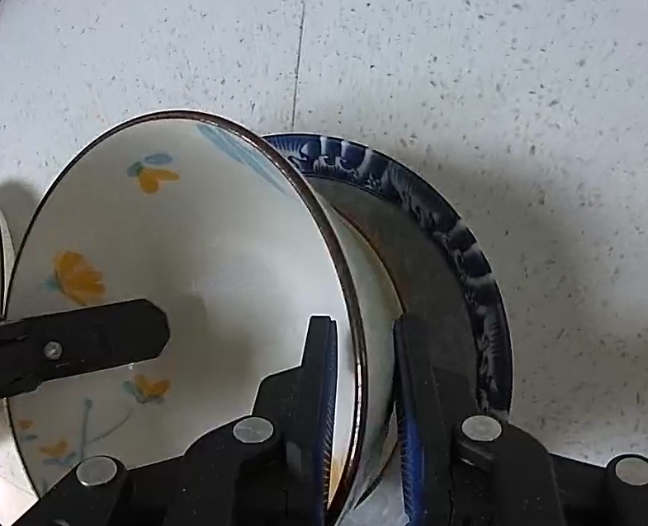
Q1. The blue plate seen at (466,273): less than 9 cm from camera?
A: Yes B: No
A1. B

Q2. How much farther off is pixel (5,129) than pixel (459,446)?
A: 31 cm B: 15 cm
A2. A

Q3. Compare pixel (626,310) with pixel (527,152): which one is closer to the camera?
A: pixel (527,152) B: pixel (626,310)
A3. B

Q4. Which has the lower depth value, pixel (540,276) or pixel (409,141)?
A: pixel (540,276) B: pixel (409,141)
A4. A

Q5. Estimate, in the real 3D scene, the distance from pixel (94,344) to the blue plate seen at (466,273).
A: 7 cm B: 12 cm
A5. B

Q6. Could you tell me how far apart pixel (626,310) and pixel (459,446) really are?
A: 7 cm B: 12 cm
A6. B

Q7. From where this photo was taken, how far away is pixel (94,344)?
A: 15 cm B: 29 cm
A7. A

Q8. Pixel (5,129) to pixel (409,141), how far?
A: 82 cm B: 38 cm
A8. B

